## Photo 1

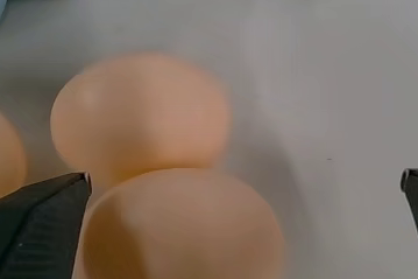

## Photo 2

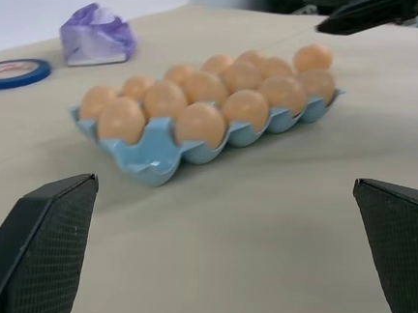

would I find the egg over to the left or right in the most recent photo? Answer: Left.
